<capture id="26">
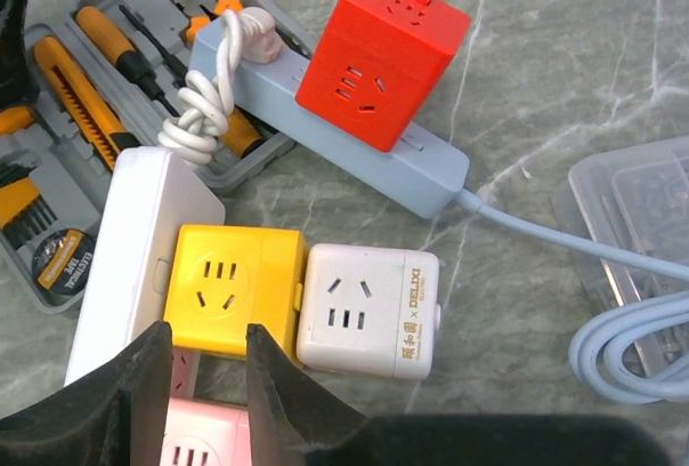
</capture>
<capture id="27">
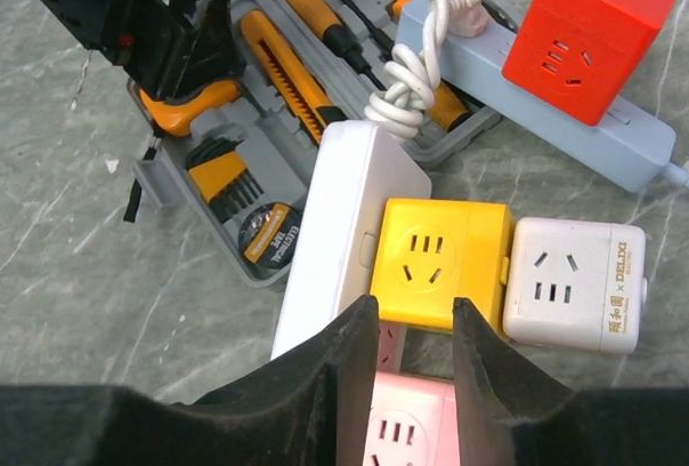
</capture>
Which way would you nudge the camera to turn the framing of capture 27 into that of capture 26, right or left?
Right
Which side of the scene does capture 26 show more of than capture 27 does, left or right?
Right
